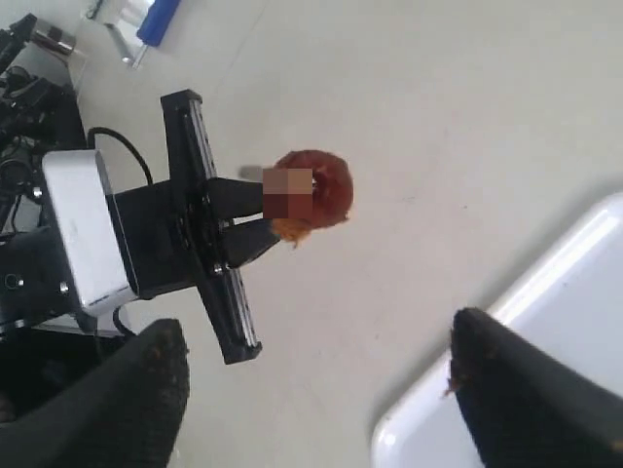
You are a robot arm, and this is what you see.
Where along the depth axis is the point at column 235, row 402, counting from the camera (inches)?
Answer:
19.5 inches
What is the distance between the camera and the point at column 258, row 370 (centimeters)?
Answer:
48.4 centimeters
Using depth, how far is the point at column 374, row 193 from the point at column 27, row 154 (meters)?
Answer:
0.900 meters
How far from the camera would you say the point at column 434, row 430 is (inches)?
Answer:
13.0 inches
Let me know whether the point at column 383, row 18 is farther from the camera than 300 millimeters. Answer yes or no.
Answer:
yes
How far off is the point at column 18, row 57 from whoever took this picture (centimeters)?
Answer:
165.7 centimeters
